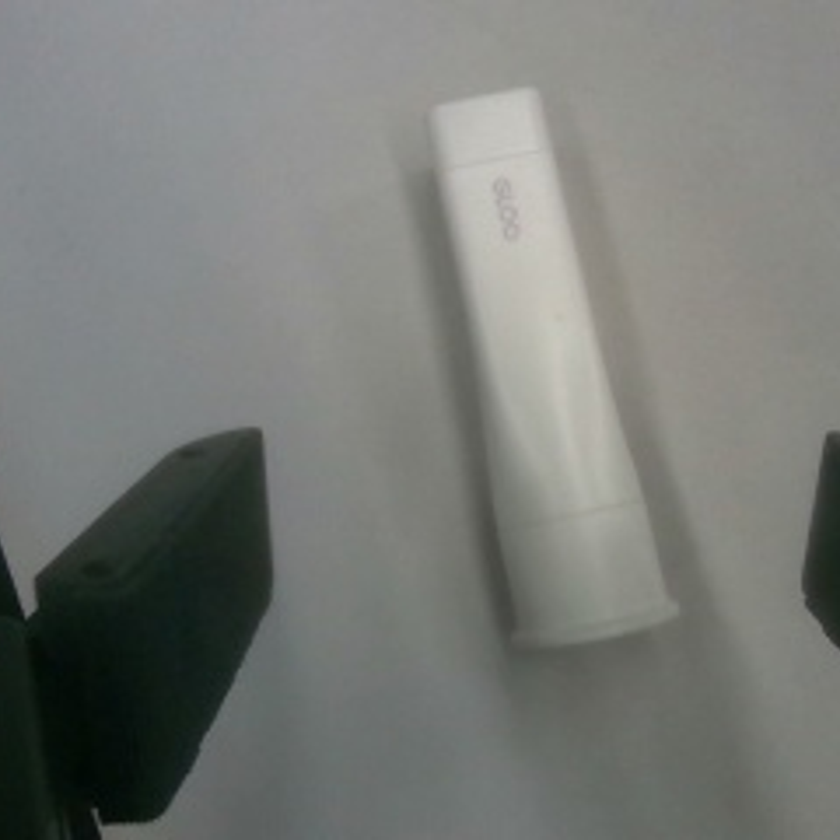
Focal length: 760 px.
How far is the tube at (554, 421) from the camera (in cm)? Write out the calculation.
Real size ≈ 8.8 cm
Endpoints: (489, 95), (598, 637)
Apparent size = √((598 − 489)² + (637 − 95)²) = 553 px
Distance = focal length × real size ÷ apparent size = 760 × 8.8 ÷ 553 = 12.1 cm
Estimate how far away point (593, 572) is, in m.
0.113
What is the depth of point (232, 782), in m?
0.134
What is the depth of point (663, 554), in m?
0.137
